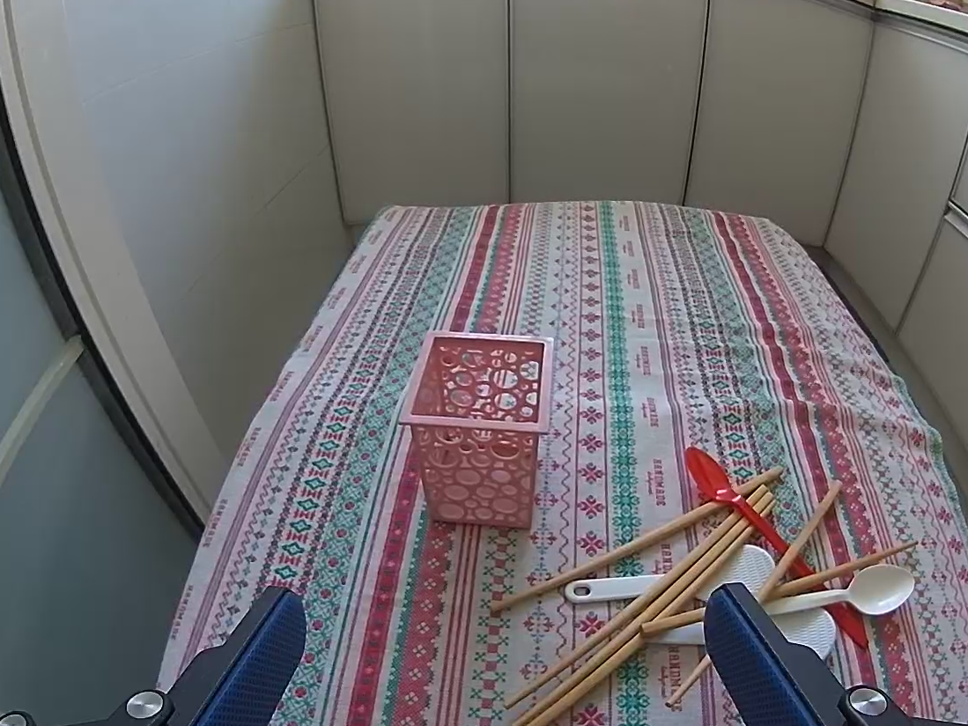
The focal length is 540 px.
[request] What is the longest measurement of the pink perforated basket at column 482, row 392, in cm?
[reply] 11.7
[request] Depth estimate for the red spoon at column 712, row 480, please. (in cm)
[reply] 35.7
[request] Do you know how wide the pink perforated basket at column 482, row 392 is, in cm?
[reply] 7.1
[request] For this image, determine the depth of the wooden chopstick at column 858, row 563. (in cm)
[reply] 31.0
